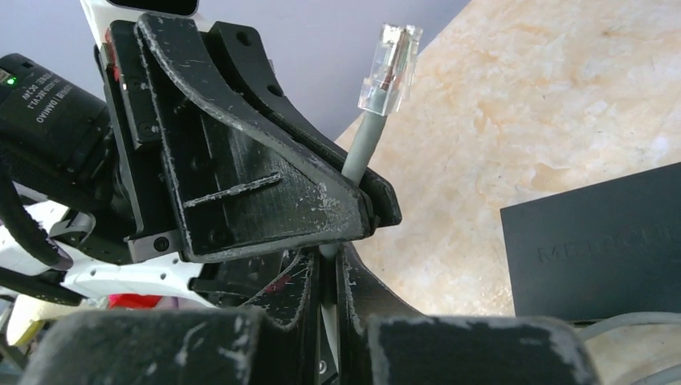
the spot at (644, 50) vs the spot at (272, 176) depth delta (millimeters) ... 198
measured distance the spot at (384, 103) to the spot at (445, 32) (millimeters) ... 528
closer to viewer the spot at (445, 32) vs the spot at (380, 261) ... spot at (380, 261)
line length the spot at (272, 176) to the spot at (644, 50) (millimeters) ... 380
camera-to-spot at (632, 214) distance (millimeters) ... 236
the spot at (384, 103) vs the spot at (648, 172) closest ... spot at (384, 103)
